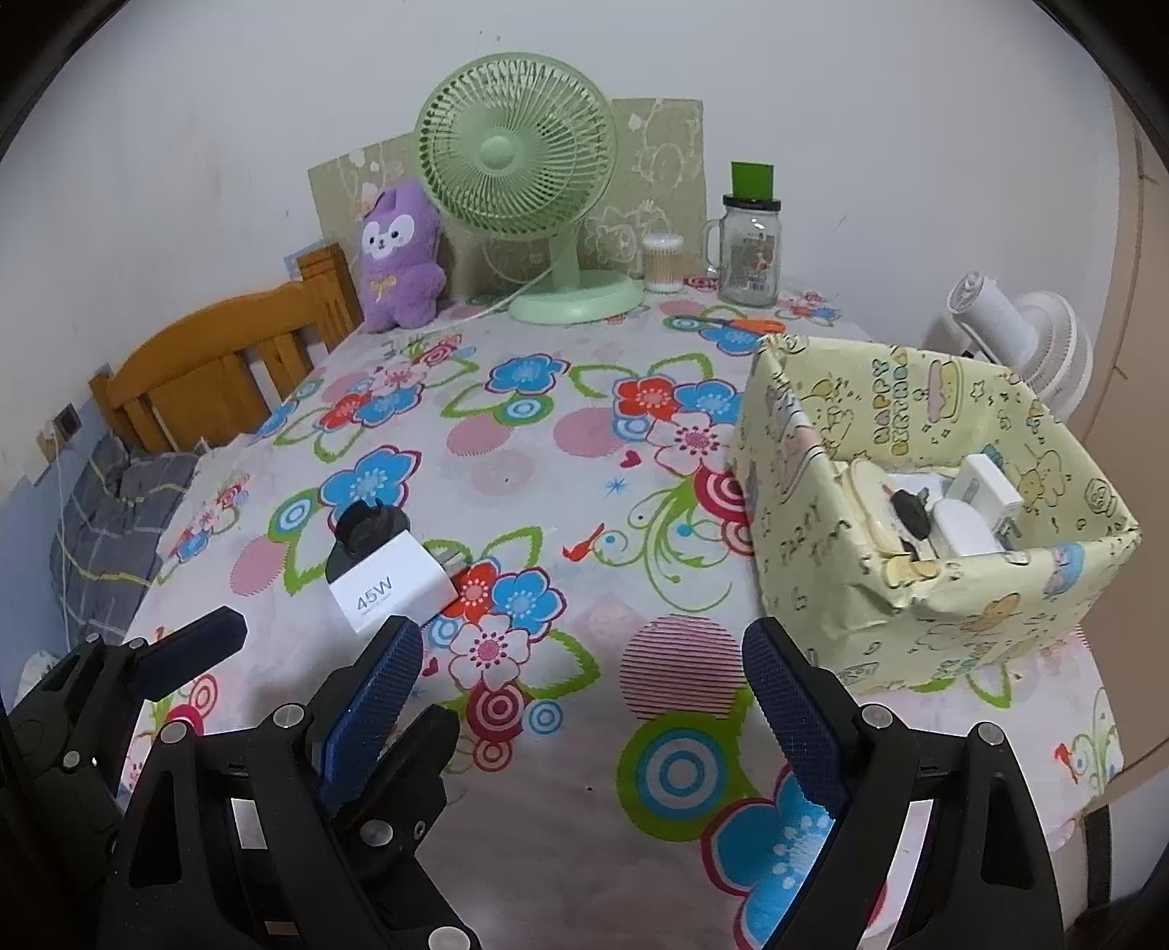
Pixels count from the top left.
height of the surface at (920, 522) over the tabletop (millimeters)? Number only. 28
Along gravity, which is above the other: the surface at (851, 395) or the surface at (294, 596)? surface at (851, 395)
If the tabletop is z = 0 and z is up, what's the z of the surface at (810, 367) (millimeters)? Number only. 85
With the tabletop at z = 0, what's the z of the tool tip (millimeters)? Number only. 76
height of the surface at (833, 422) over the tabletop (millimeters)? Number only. 52
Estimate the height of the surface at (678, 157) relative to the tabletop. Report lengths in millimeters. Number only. 188
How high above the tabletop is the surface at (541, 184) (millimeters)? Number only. 169
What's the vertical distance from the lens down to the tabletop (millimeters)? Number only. 191
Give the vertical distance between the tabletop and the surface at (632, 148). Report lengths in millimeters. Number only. 203
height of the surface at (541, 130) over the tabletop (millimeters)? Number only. 227
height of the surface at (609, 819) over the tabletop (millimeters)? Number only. 0
